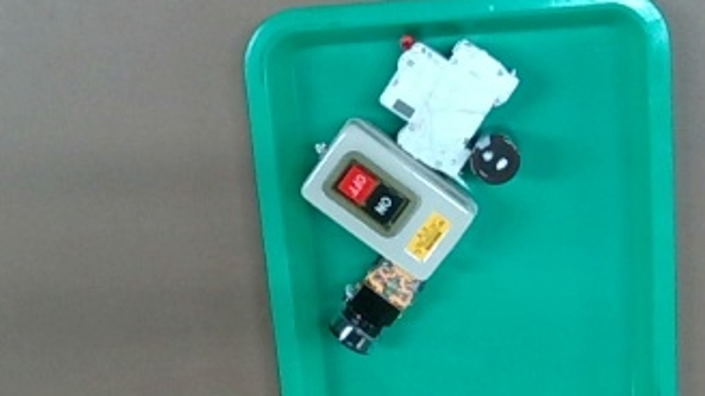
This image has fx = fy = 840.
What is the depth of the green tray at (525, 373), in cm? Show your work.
Real span ≈ 26.1 cm
Edge pixels: (264, 252), (672, 233)
Span in pixels = √((672 − 264)² + (252 − 233)²) = 408 px
Depth = focal length × real span / span in pixels = 840 × 26.1 / 408 = 53.7 cm
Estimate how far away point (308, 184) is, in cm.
50.6
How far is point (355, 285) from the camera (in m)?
0.56
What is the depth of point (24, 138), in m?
0.56
